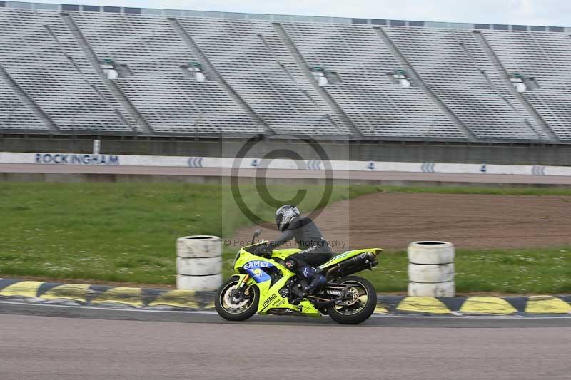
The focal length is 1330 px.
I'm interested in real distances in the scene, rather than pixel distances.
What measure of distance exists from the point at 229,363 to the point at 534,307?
7698 mm

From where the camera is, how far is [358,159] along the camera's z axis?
7475cm

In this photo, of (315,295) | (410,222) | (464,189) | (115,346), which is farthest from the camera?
(464,189)

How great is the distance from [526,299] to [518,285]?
252 centimetres

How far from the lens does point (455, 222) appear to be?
122 feet

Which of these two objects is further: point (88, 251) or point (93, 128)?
point (93, 128)

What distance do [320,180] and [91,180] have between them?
33.3 ft

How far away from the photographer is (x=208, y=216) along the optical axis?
35.8 m

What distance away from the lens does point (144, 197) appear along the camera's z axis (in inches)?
1620

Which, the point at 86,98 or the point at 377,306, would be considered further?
the point at 86,98

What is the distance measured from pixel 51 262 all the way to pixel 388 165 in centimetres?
5024

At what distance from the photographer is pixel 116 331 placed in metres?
15.7

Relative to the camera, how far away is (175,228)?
106 feet

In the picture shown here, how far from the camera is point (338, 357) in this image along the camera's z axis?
532 inches

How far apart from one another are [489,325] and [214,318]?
3.66 metres

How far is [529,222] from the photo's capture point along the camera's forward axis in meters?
38.2

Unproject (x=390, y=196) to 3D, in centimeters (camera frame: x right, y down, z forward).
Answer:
(381, 23, 4831)

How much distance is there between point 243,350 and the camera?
14016 mm

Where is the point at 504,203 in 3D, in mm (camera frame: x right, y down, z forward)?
(7568, 469, 45906)

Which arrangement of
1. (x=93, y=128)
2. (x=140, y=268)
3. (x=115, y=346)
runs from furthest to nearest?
(x=93, y=128) > (x=140, y=268) > (x=115, y=346)

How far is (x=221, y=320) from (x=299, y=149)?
59.1m

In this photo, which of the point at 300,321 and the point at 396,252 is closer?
the point at 300,321

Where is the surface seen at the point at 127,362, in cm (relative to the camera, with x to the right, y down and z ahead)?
(-153, 167, 1283)
